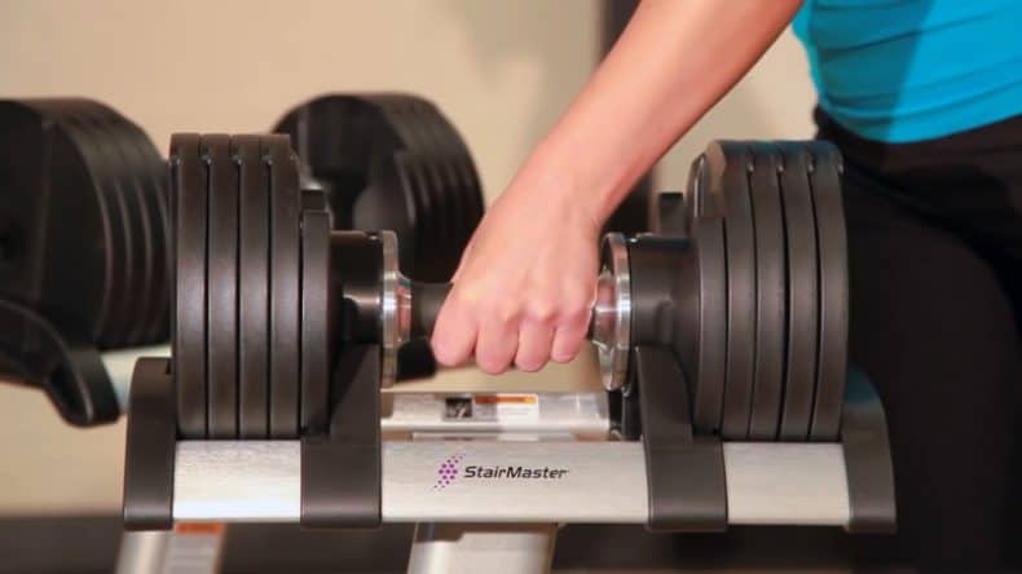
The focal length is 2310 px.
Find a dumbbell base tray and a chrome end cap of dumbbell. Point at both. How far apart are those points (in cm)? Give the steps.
Dumbbell base tray: at (515, 502), depth ≈ 123.2 cm
Chrome end cap of dumbbell: at (613, 312), depth ≈ 131.1 cm
Gap across the image ≈ 11.5 cm
Depth gap = 131.1 - 123.2 = 7.9 cm
Distance = √(gap across the image² + depth gap²) = √(11.5² + 7.9²) = 14.0 cm
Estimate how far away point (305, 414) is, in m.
1.258
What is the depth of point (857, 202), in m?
1.536
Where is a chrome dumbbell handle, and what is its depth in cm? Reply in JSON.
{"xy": [430, 299], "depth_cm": 131.6}
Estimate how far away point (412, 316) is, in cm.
131.4
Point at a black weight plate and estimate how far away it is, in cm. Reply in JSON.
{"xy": [220, 287], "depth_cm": 123.3}
